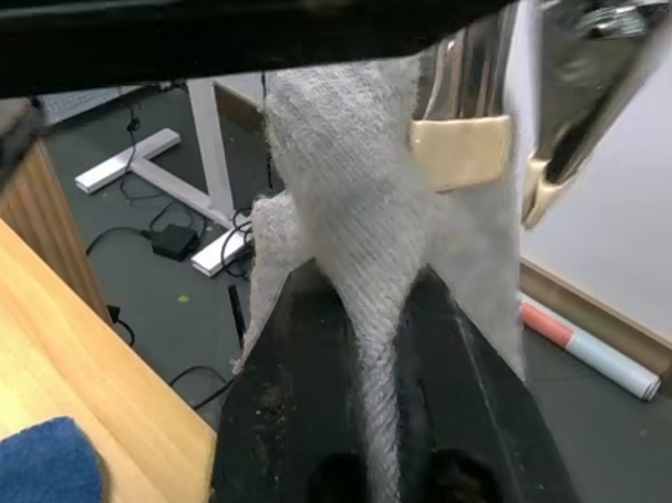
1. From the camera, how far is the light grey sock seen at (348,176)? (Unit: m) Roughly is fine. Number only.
0.07
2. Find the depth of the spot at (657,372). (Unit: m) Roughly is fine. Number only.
1.03
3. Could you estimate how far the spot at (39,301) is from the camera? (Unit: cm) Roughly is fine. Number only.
34
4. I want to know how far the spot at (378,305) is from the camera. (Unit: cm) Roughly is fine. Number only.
7
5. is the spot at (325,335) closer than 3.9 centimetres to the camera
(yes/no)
no
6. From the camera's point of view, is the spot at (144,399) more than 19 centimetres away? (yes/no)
yes
